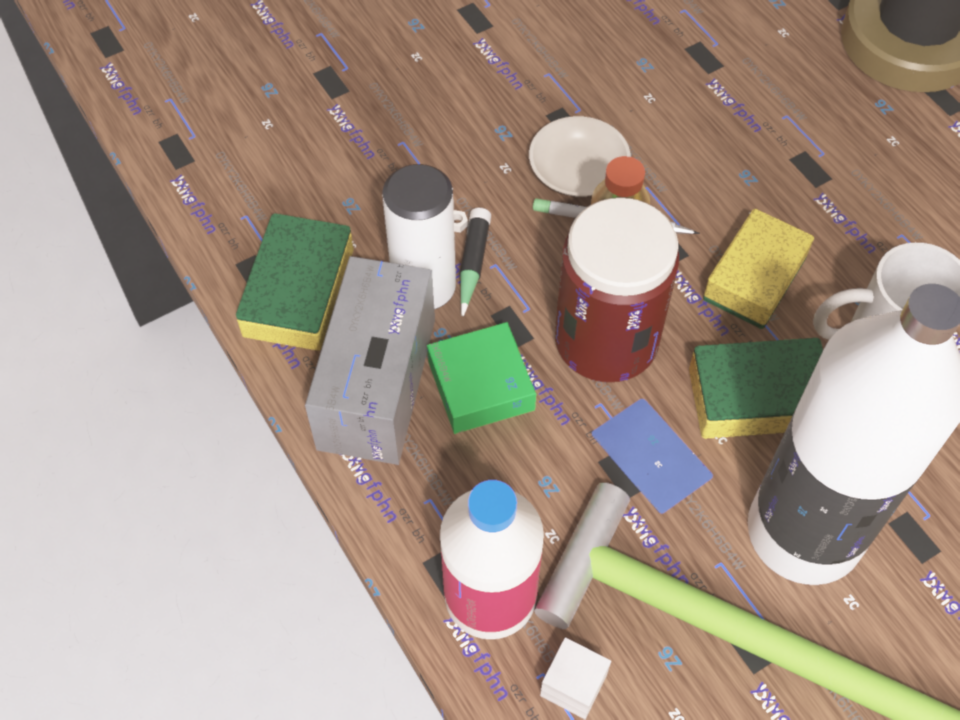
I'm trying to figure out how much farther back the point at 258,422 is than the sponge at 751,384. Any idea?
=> 0.919 m.
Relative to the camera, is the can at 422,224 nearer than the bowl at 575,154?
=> Yes.
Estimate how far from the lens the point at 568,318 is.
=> 0.954 m.
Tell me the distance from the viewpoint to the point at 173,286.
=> 1.936 m.
